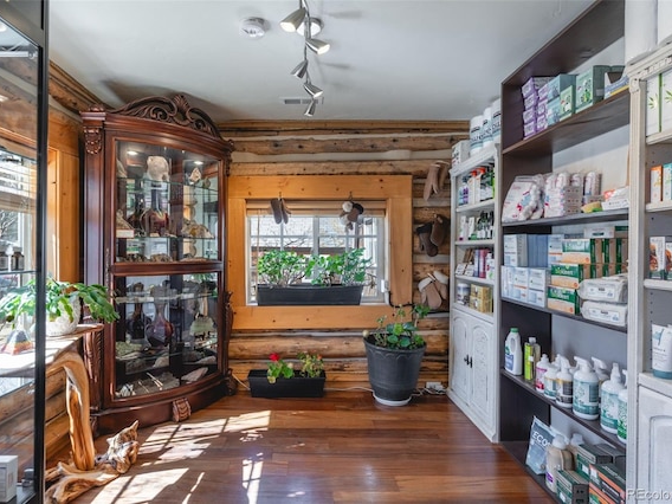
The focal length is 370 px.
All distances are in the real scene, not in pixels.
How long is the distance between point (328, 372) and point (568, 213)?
2.36 m

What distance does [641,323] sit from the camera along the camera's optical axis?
1482 millimetres

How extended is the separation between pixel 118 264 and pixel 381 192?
2231 mm

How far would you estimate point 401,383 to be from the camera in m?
3.03

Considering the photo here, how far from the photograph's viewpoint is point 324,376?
327 centimetres

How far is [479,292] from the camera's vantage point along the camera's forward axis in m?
2.85

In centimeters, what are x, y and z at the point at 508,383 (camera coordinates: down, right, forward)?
(87, 113, 248)

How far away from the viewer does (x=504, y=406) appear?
2.49m

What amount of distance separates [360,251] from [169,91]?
2.06 meters

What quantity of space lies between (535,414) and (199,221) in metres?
2.87

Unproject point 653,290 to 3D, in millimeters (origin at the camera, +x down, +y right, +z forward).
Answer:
(149, 1232, 1481)

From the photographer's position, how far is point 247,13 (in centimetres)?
188

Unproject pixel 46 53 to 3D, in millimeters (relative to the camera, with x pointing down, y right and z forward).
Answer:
(-727, -1063, 1325)

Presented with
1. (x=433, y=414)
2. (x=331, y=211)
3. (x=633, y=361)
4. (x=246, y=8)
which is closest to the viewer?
(x=633, y=361)

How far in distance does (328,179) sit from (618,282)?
2.34m

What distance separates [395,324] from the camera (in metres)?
3.16

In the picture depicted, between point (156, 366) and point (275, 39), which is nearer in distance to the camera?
point (275, 39)

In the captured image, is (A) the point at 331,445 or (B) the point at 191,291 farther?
(B) the point at 191,291

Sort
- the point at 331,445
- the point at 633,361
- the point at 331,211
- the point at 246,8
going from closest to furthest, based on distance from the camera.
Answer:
the point at 633,361 → the point at 246,8 → the point at 331,445 → the point at 331,211

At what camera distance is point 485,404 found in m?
2.67

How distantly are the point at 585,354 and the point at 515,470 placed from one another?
80 cm

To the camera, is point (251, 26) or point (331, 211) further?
point (331, 211)

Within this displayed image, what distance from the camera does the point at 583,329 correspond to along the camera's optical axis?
7.06 ft
